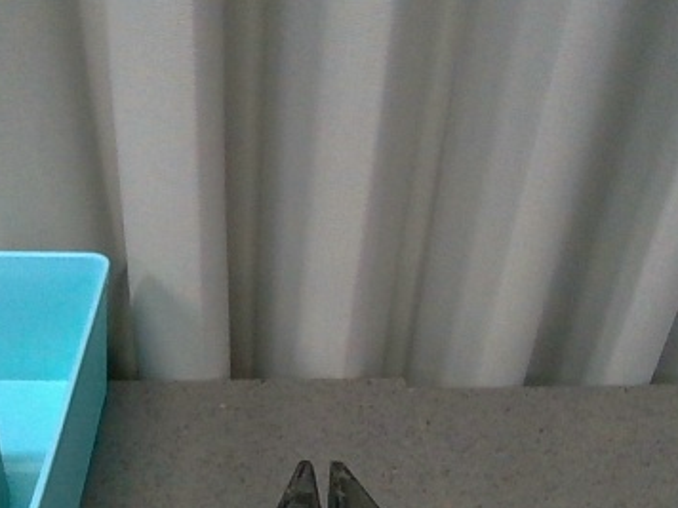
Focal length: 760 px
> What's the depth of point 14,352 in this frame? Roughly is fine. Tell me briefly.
491 mm or so.
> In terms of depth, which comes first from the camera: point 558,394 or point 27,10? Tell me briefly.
Point 27,10, by the look of it.
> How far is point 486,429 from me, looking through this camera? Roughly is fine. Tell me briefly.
Approximately 518 mm.
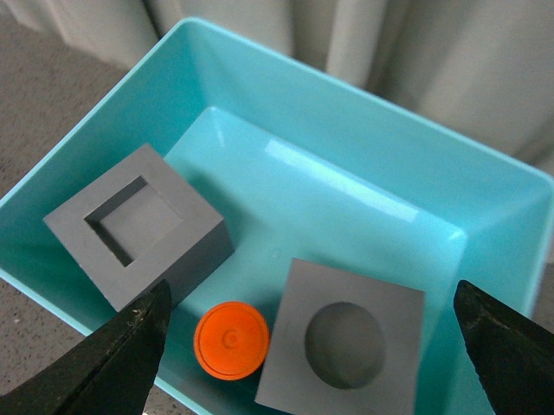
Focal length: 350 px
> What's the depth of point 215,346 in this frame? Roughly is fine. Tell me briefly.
207 mm or so.
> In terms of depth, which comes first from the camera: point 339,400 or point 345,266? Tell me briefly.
Point 339,400, by the look of it.
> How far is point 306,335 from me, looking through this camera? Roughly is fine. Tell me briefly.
Approximately 216 mm.
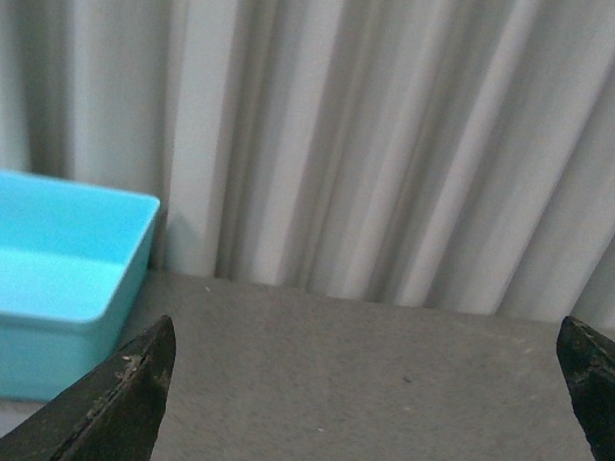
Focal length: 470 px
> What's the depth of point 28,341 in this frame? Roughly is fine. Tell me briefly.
363 mm or so.
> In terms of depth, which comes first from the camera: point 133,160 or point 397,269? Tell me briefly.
Point 133,160, by the look of it.
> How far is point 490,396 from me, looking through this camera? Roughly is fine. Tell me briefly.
Approximately 536 mm.
